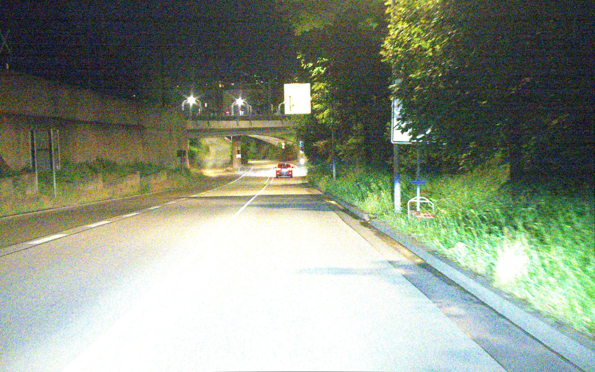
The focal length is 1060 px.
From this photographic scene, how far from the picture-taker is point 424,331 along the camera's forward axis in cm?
990

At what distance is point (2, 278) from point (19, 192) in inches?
953

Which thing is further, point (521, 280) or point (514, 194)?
point (514, 194)

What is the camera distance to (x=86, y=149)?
203ft

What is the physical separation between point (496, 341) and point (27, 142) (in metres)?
41.0

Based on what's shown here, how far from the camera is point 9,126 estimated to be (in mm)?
44926

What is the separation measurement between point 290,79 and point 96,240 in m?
50.6

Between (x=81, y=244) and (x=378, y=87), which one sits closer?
(x=81, y=244)

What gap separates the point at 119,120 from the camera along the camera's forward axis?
245 feet

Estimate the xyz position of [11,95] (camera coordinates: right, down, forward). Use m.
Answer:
(-12.28, -3.73, 45.85)

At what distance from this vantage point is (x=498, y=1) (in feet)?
52.7

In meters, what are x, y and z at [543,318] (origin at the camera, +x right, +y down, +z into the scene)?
(2.23, 1.22, 9.57)

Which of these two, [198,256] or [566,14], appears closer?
[566,14]

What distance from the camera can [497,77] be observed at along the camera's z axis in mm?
15546

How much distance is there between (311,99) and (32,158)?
27253 millimetres

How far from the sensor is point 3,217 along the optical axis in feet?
105

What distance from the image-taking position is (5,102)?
44.9m

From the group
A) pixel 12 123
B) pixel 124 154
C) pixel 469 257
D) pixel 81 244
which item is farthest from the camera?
pixel 124 154

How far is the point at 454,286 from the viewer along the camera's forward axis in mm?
13775

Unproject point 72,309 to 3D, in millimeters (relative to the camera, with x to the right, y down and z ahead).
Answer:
(-2413, 1362, 11471)

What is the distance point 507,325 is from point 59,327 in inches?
169

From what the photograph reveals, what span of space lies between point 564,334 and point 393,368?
1.59 metres

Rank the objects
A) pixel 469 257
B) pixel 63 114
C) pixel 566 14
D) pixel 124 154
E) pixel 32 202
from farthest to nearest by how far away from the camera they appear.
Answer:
pixel 124 154 > pixel 63 114 > pixel 32 202 > pixel 566 14 > pixel 469 257
